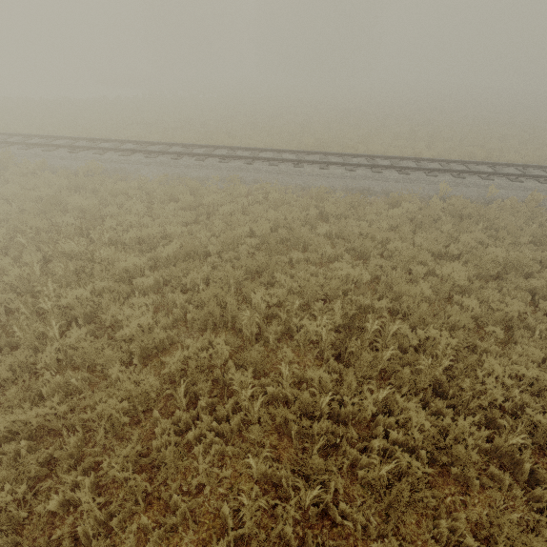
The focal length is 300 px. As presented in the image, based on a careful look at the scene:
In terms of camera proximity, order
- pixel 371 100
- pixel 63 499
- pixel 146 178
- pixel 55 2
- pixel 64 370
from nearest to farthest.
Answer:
pixel 63 499, pixel 64 370, pixel 146 178, pixel 371 100, pixel 55 2

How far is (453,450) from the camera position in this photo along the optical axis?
4.00 metres

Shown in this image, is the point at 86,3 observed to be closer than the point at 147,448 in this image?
No

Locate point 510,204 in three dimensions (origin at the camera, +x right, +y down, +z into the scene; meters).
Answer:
(8.22, -2.38, 10.98)

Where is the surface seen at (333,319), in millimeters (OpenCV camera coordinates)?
(1066, 846, 5507)

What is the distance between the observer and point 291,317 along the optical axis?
20.1 ft

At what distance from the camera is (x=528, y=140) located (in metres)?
20.5

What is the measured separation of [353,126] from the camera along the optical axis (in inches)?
907

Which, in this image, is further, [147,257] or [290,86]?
[290,86]

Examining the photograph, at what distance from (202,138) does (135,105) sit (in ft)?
53.8

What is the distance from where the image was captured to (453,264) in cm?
763

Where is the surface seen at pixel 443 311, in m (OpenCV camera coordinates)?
(3.64, 0.82, 6.64)

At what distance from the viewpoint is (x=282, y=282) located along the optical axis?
23.0 ft

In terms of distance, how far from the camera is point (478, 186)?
40.3ft

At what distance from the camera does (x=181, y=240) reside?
8.23 m

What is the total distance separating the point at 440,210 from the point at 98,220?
11223 millimetres

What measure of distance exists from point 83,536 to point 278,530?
7.06 feet

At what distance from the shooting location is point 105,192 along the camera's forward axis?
10.7 meters

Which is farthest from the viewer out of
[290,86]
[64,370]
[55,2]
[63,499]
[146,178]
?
[55,2]

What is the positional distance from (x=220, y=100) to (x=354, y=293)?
31.7 m

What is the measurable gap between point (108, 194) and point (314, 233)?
7.42 metres

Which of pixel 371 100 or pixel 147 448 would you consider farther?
pixel 371 100
